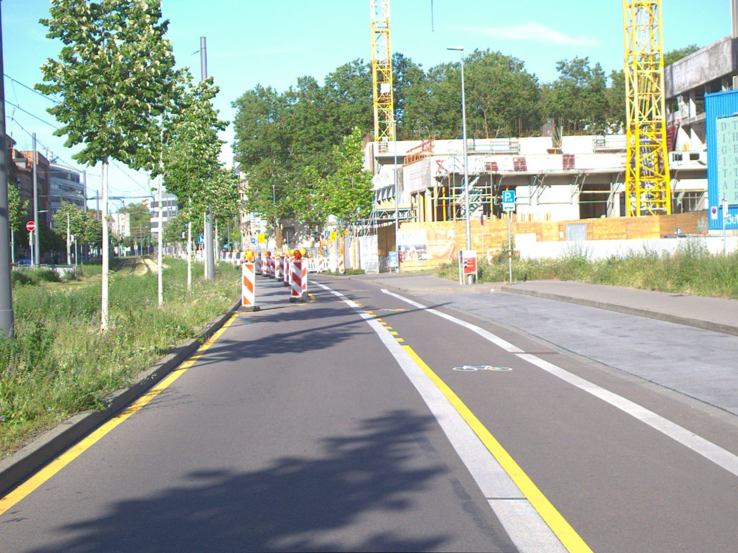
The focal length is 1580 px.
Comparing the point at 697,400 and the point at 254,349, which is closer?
the point at 697,400

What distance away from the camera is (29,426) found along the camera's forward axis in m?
12.5

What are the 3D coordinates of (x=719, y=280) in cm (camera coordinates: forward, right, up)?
(3866, 858, -9)

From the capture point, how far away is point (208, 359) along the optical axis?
71.4ft

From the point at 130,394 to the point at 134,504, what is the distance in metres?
5.81

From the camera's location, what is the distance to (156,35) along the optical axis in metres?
25.3

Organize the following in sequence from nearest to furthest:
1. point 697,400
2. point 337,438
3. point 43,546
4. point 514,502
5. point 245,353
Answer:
point 43,546
point 514,502
point 337,438
point 697,400
point 245,353

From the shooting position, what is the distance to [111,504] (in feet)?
31.2

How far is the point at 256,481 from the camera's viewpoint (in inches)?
416

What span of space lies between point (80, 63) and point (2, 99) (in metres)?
8.68

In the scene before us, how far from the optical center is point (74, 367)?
569 inches

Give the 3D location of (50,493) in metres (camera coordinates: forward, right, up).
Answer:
(9.92, -2.00, -1.36)

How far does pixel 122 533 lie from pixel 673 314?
923 inches

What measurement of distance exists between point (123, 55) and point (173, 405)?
10.5 m

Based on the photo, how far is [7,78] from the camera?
1679 centimetres

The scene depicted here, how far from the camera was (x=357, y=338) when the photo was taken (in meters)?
26.5

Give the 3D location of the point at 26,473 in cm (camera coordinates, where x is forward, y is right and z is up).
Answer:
(1034, -224, -129)

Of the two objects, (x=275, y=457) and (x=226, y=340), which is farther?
(x=226, y=340)

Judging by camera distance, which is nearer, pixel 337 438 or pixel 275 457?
pixel 275 457

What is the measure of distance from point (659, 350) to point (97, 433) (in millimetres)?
12096

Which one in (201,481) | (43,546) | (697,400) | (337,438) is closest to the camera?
(43,546)

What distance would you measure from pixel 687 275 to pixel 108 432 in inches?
1194

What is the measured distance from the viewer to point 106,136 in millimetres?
25594
